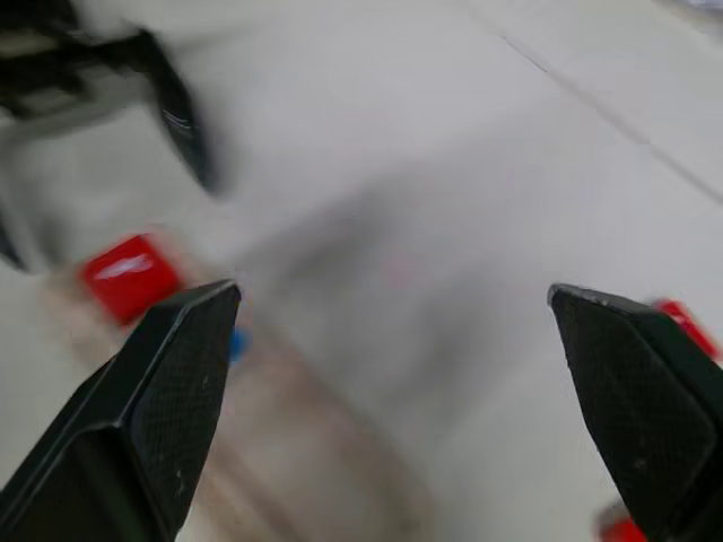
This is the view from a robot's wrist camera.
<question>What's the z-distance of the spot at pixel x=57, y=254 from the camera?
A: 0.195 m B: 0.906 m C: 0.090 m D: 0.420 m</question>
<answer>A</answer>
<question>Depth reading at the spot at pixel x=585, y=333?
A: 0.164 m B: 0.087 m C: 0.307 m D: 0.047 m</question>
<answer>B</answer>
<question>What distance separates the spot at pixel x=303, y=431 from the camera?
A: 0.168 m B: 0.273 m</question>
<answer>A</answer>
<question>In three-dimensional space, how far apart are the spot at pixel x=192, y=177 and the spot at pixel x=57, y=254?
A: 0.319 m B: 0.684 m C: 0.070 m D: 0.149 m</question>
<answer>C</answer>
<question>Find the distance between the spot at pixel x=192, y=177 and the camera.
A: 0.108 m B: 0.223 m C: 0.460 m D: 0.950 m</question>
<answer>B</answer>
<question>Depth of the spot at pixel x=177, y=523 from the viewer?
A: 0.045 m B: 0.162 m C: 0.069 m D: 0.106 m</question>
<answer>C</answer>
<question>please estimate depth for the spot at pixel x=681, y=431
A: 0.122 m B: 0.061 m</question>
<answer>B</answer>
